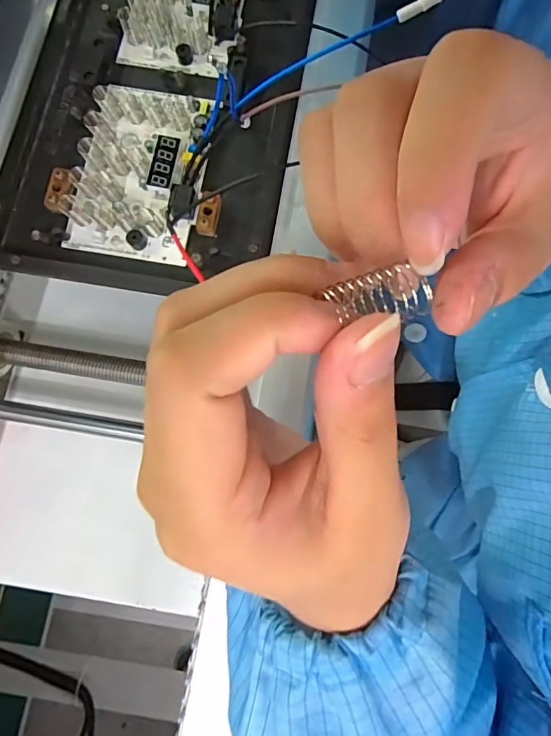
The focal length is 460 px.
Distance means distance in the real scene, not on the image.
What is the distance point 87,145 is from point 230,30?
0.150m

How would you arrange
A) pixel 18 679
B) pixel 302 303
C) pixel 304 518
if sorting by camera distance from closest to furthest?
pixel 302 303
pixel 304 518
pixel 18 679

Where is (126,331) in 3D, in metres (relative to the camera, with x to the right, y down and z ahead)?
(-0.138, -0.039, 0.436)

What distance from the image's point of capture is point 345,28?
42.6cm

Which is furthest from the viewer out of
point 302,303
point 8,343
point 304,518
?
point 8,343

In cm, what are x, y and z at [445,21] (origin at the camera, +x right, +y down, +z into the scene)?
(18.3, -37.5, 44.3)

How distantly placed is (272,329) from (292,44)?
0.348m

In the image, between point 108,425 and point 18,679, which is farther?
point 18,679

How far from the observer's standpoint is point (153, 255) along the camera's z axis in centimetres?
33.4

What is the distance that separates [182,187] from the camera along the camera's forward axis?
1.062 ft

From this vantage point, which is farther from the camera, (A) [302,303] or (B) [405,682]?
(B) [405,682]

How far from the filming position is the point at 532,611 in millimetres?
214

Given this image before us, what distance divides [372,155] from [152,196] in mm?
281

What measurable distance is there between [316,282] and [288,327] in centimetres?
1.9

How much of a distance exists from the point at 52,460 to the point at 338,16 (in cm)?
49.9

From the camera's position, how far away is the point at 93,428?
399 millimetres

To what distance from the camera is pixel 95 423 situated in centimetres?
39.8

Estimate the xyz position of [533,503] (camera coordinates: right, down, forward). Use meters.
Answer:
(0.120, 0.061, 0.217)

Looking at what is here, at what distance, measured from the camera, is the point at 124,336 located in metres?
0.436

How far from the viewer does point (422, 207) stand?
0.088 m

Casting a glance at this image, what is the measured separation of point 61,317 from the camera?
17.50 inches

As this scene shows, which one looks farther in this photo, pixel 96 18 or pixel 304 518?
pixel 96 18

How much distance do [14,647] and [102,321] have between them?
0.574 metres
